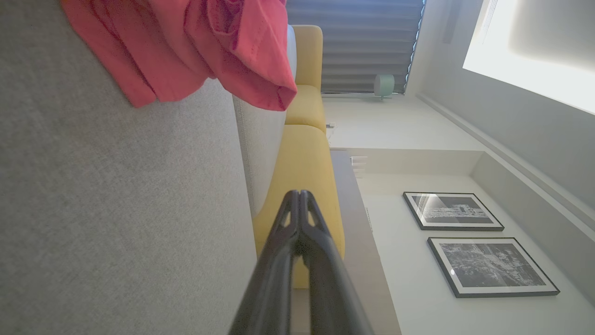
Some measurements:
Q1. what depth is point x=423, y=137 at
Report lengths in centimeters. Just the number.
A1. 228.6

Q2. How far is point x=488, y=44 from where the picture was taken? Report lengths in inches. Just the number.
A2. 96.4

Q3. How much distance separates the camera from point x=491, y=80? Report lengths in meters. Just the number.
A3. 2.243

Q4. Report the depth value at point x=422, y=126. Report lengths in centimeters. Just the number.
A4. 254.5

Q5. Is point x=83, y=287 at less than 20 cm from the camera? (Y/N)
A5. Y

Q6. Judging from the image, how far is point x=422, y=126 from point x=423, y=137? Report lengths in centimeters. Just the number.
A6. 34.1

